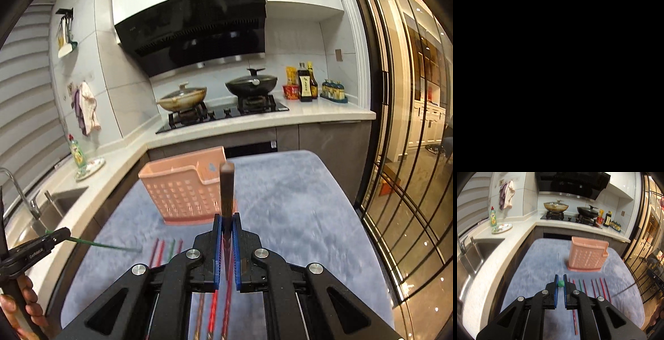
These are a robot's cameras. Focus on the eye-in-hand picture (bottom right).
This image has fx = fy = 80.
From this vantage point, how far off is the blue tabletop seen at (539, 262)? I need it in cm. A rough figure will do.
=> Maybe 39 cm.
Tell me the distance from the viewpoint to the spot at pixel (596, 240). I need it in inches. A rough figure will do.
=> The camera is 13 in from the spot at pixel (596, 240).
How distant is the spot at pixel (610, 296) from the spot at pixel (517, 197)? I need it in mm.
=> Estimated: 1029 mm.
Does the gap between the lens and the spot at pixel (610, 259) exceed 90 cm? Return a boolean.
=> False
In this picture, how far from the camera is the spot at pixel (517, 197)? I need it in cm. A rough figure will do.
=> That's 53 cm.
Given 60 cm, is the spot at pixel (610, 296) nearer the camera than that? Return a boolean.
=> True
